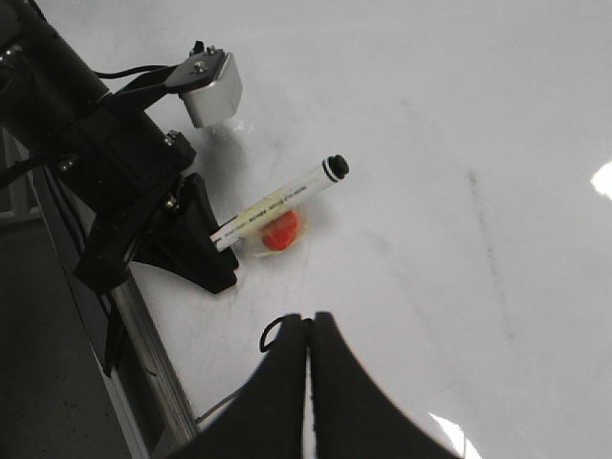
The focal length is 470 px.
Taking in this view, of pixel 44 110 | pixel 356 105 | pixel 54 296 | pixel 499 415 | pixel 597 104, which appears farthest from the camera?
pixel 54 296

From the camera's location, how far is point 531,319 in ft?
0.900

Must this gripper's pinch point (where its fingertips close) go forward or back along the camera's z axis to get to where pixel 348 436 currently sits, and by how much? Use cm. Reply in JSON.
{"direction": "back", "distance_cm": 5.3}

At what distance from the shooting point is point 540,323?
272mm

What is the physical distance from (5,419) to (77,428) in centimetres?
15.6

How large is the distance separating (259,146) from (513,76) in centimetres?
18.7

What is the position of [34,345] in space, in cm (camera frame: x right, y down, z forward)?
(-68.5, 31.4, 117.6)

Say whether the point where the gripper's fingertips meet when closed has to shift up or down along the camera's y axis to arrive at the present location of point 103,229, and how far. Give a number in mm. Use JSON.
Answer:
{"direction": "up", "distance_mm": 26}

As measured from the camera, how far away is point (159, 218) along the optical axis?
0.959 ft

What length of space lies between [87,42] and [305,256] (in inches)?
12.69

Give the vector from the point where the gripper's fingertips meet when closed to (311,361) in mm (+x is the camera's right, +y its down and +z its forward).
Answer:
(0, -5, -29)

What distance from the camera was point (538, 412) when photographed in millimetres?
261

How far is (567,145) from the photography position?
292 millimetres

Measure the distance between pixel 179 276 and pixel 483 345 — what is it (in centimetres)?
22.2

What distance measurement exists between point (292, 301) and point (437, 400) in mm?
111

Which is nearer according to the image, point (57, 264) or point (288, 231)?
point (288, 231)

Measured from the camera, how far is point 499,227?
0.961ft

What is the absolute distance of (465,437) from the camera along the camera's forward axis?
27.0 centimetres

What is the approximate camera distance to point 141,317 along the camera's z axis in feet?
1.186

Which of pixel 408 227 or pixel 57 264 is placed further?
pixel 57 264

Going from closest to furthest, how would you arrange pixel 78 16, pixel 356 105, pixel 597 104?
pixel 597 104 → pixel 356 105 → pixel 78 16

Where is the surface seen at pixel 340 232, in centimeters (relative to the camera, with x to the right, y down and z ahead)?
(2.2, 0.9, 32.7)

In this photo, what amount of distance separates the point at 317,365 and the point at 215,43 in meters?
0.379

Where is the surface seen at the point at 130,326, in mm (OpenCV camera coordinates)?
(-137, 82, 360)

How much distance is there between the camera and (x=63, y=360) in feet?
3.871

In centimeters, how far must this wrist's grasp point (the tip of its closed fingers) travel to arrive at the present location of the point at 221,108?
17.6

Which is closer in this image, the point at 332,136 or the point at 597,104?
the point at 597,104
